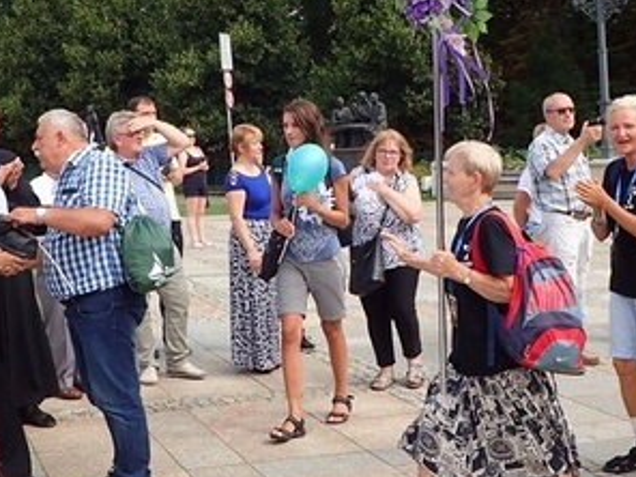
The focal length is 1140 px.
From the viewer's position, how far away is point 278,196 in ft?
23.7

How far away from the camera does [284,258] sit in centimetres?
693

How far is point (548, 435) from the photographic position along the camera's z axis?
4544mm

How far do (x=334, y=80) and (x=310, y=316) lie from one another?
2531 cm

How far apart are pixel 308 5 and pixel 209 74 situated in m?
5.92

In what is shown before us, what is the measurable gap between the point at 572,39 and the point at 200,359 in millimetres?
33438

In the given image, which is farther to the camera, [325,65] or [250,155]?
[325,65]

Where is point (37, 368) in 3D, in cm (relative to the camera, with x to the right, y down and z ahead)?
(-171, 79, 695)

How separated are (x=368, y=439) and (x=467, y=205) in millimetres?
2435

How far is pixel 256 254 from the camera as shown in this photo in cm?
807

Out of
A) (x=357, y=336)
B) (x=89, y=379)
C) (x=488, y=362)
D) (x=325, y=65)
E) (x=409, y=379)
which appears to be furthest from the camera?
(x=325, y=65)

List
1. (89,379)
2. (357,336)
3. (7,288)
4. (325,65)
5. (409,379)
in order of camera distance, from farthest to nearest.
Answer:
(325,65) → (357,336) → (409,379) → (7,288) → (89,379)

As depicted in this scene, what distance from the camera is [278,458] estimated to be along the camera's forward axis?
246 inches

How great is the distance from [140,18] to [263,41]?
5.87 m

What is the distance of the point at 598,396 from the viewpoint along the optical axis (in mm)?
7531

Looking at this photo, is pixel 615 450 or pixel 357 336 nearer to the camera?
pixel 615 450

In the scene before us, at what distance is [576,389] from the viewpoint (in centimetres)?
772

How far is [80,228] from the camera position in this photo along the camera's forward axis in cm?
506

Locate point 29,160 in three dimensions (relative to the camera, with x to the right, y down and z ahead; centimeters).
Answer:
(-1195, -325, 4701)

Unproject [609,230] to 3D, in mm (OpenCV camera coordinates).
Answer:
(1447, -38, 5652)

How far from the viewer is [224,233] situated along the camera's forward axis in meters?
21.1

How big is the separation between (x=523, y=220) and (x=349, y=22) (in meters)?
28.5

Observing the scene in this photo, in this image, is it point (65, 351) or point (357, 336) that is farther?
point (357, 336)
